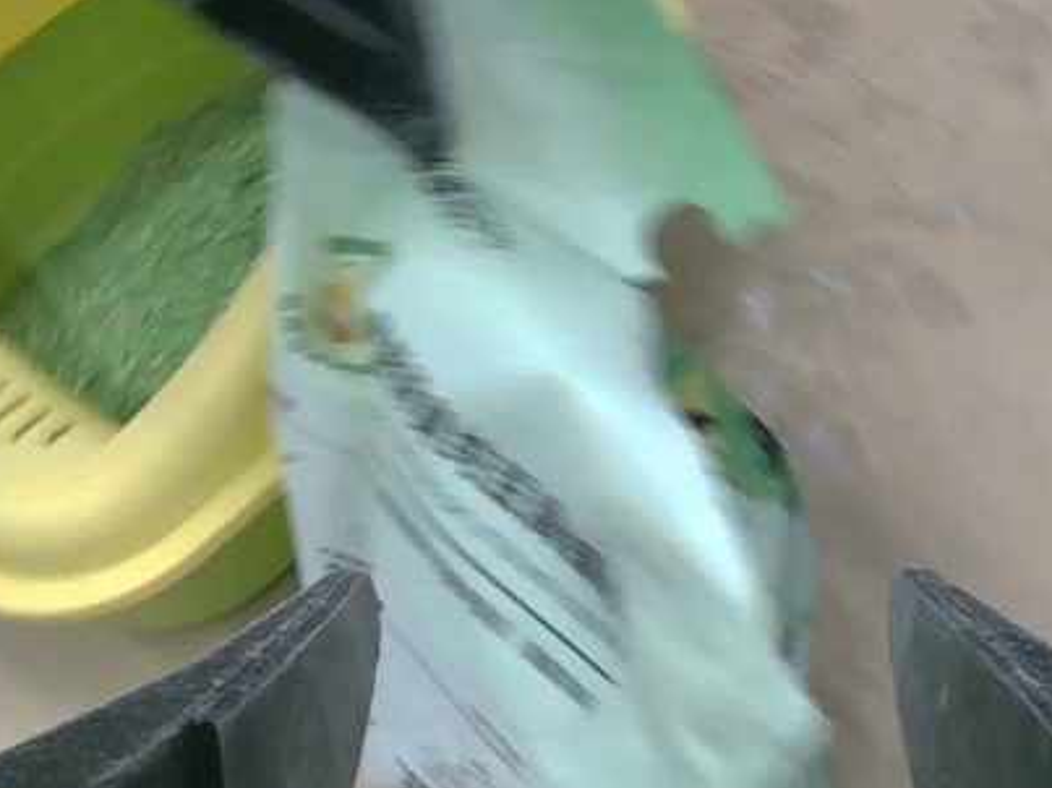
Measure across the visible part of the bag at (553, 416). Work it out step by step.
Real size ≈ 14.0 cm
Opposite edges: (279, 439), (739, 402)
Size in pixels = √((739 − 279)² + (439 − 402)²) = 461 px
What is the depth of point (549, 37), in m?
0.318
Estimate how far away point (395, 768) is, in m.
0.295
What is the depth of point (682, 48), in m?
0.315
